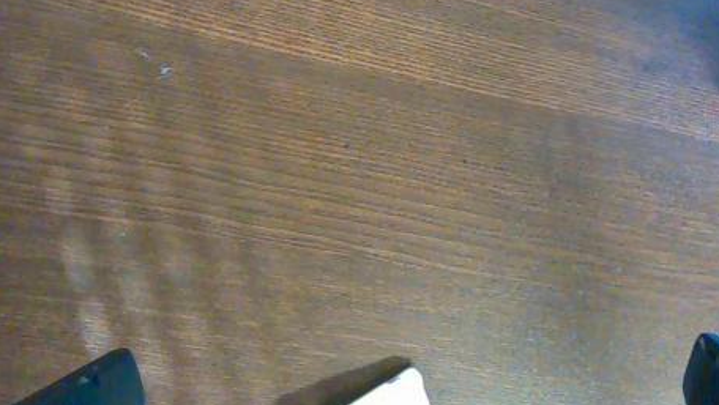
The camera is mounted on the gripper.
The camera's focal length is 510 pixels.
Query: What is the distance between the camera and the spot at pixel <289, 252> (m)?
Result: About 0.284 metres.
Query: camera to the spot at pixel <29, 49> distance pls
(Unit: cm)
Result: About 27.7 centimetres.
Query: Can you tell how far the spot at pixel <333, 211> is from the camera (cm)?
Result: About 28.6 centimetres.
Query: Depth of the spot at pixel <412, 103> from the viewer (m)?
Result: About 0.289 metres.
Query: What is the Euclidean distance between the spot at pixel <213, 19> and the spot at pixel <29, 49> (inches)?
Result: About 3.7 inches.
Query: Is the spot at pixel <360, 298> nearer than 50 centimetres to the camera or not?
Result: Yes.
